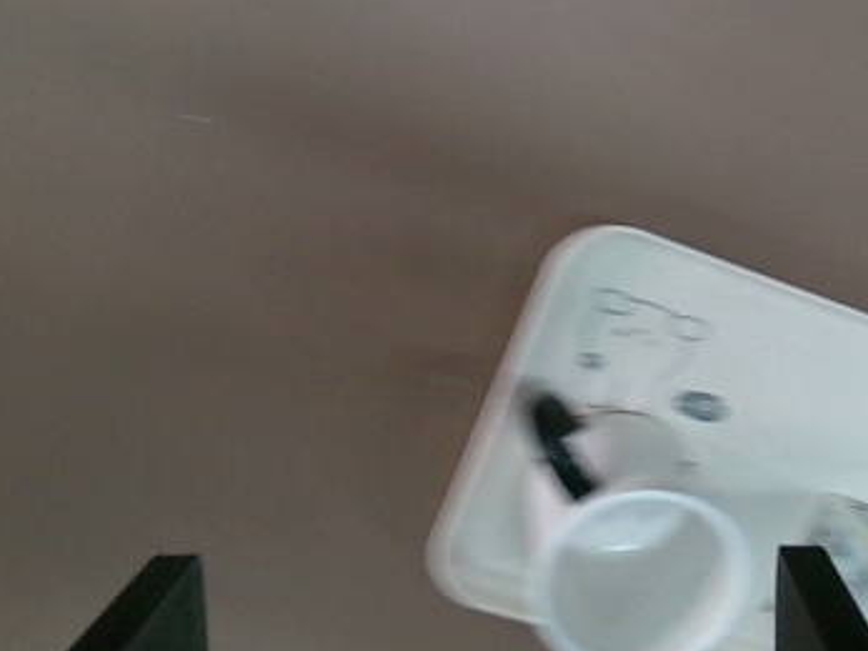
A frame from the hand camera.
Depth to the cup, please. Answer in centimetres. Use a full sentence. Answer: The estimated depth of the cup from the camera is 48.3cm.
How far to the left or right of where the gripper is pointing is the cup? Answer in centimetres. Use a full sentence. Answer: Centering the tool tip on the cup calls for a sideways translation of 4.9cm to the right.
